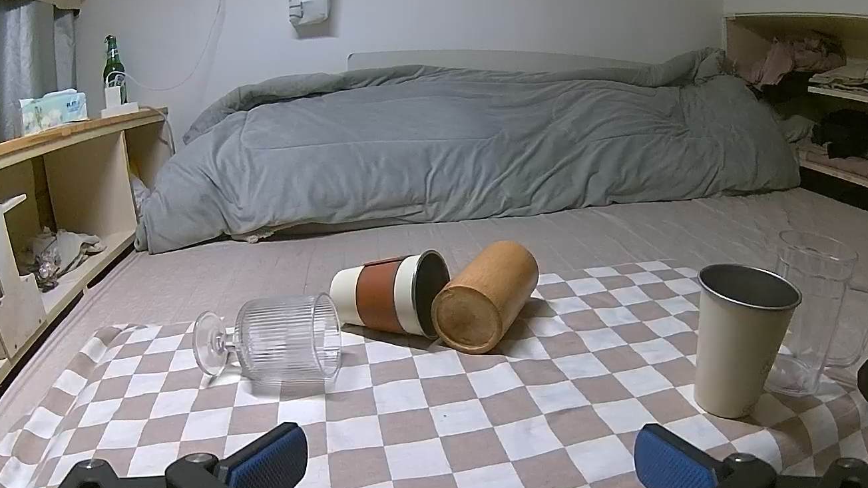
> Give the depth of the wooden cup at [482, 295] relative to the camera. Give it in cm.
The camera is 41.6 cm from the wooden cup at [482, 295].
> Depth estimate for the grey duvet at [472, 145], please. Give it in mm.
Looks like 1118 mm.
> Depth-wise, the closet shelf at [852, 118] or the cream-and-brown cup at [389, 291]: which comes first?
It looks like the cream-and-brown cup is nearer.
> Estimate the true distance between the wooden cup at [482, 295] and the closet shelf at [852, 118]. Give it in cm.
Around 168.7 cm.
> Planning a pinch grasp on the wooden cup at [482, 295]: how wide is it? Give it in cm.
6.7 cm or so.
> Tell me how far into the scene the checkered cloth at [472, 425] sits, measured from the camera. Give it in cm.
35.5 cm from the camera.
